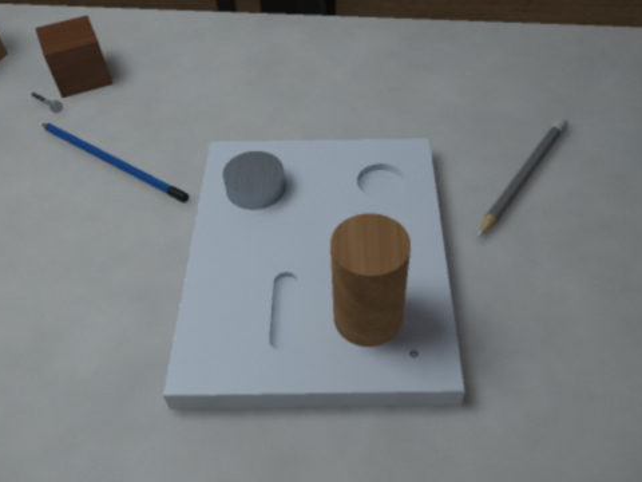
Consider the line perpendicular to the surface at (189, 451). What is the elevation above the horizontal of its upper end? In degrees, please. about 90 degrees
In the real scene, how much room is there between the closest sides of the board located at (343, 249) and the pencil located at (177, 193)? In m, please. about 0.01 m
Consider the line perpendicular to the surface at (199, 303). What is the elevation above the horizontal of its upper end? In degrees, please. about 90 degrees
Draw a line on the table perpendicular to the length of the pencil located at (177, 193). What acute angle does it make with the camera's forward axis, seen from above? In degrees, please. about 34 degrees
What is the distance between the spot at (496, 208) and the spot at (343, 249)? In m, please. about 0.15 m
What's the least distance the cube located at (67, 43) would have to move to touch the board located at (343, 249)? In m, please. about 0.13 m
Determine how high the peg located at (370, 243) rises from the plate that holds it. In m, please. about 0.06 m
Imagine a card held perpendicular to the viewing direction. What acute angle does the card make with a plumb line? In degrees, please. about 50 degrees
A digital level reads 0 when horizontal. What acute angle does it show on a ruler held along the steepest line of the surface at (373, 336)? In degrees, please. about 90 degrees
